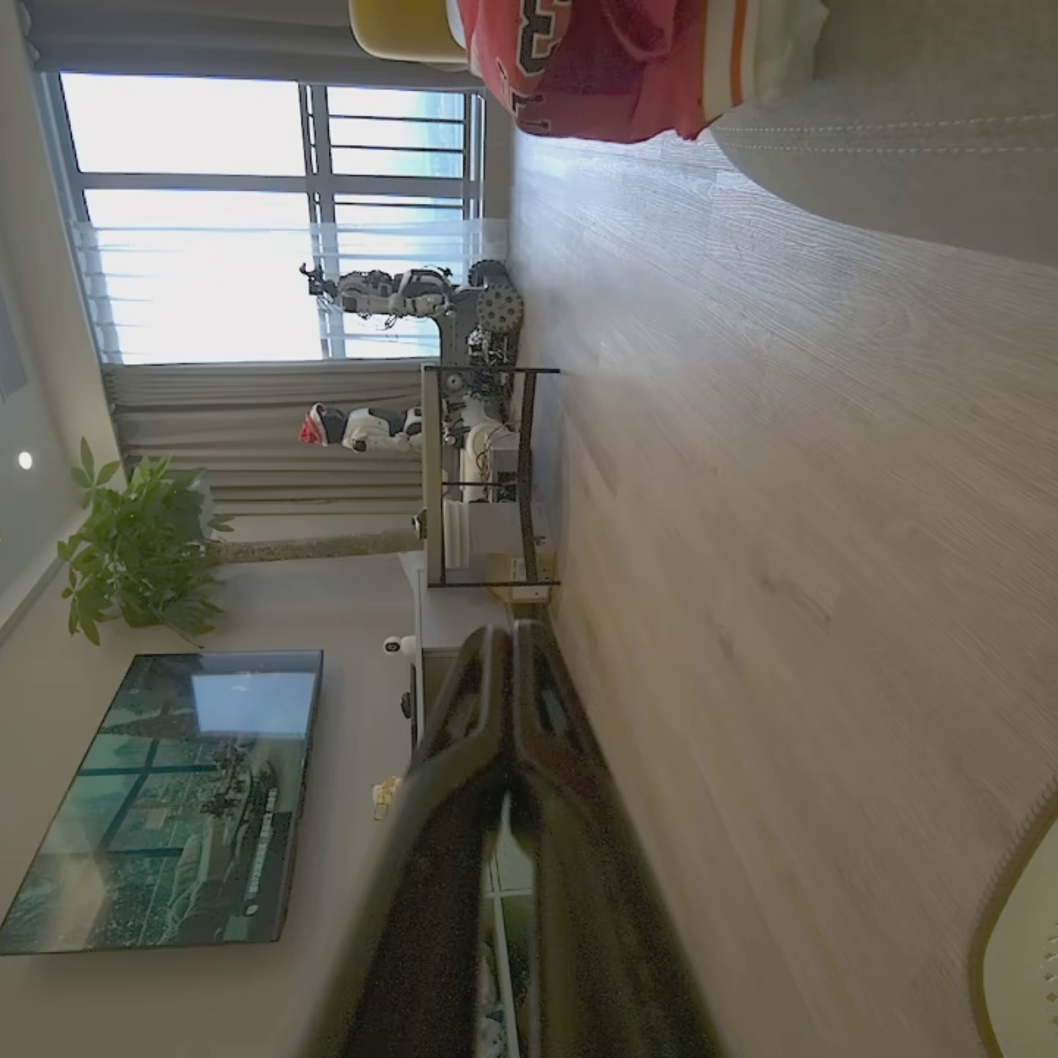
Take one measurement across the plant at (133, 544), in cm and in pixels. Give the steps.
True span ≈ 76.6 cm
Edge pixels: (65, 539), (215, 552)
Span in the image = √((215 - 65)² + (552 - 539)²) = 151 px
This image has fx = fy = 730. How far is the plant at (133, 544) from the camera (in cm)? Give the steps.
Distance = focal length × true span / span in the image = 730 × 76.6 / 151 = 370.3 cm
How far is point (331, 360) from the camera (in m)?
3.844
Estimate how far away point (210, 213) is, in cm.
385.0
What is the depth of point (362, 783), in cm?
264.5
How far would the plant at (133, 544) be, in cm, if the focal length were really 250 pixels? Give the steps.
Distance = focal length × true span / span in the image = 250 × 76.6 / 151 = 126.8 cm
